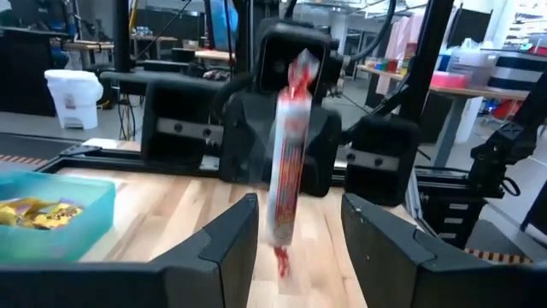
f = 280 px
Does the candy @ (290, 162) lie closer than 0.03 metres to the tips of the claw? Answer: Yes.
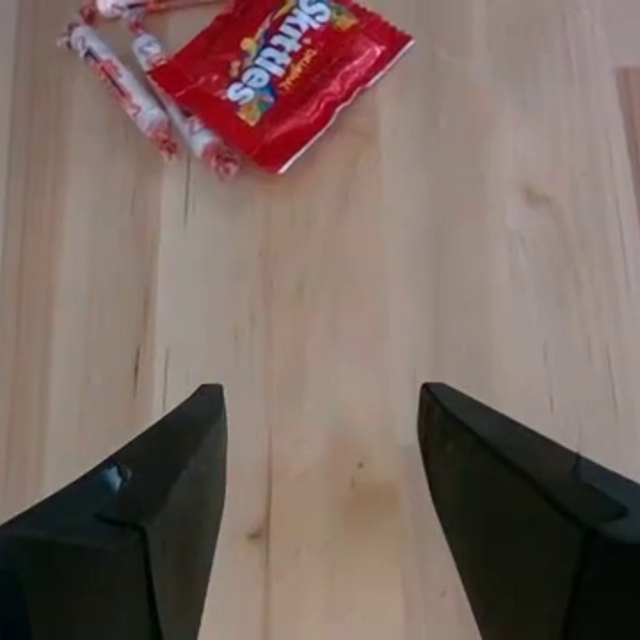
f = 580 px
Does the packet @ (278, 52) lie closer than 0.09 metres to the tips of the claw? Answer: No.
